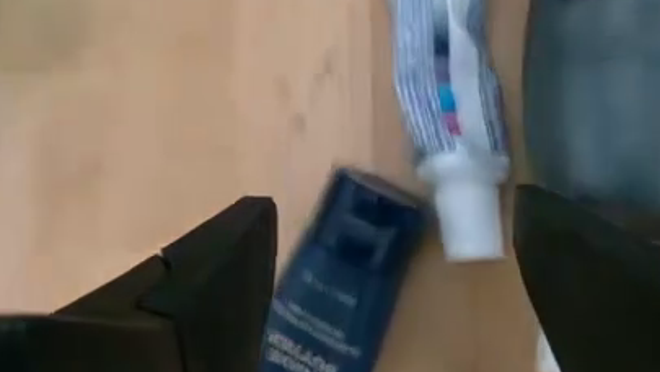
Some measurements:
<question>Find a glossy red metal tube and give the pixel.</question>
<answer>The camera can't see the glossy red metal tube from here.</answer>
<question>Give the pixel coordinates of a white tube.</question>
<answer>(445,72)</answer>
